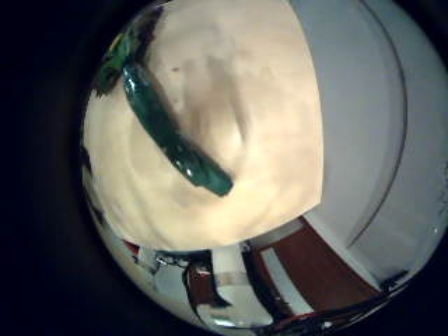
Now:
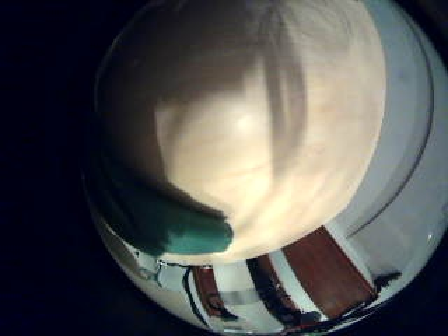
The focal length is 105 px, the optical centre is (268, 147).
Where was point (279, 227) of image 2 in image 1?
[258, 194]
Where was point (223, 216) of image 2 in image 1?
[229, 174]
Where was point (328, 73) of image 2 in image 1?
[266, 118]
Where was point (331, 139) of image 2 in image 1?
[273, 142]
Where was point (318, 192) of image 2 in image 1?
[277, 171]
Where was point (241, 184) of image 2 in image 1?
[237, 157]
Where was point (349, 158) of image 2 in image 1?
[293, 153]
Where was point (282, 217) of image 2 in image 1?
[258, 184]
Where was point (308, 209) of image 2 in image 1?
[275, 184]
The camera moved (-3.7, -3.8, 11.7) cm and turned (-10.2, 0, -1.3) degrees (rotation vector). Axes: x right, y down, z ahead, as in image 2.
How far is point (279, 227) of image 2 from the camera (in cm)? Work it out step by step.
In image 1: (258, 194)
Lens distortion: too large to triangulate
Depth by eye ≈ 11.1 cm
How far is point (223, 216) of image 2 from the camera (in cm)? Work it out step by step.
In image 1: (229, 174)
Lens distortion: too large to triangulate
Depth by eye ≈ 6.8 cm
